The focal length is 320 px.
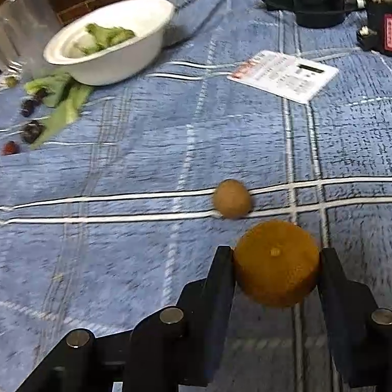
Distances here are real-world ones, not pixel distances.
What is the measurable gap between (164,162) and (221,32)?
19.5 centimetres

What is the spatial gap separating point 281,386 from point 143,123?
0.714ft

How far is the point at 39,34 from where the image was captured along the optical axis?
37.4 cm

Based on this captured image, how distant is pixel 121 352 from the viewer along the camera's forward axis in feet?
0.240

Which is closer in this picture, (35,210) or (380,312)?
(380,312)

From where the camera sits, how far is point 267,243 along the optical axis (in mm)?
107

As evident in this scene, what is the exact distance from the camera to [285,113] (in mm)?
213

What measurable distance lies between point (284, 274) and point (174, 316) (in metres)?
0.043

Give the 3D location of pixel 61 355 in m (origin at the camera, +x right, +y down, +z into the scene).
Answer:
(-0.035, 0.039, 0.066)

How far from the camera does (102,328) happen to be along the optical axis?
16.5 cm

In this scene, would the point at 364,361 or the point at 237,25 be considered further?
the point at 237,25

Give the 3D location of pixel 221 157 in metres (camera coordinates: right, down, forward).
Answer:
(0.016, -0.025, 0.208)

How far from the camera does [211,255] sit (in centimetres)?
16.8

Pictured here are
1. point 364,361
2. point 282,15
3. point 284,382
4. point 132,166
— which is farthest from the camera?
point 282,15

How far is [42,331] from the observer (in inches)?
6.98

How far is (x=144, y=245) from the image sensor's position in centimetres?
18.9

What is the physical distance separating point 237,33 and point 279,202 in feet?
0.745
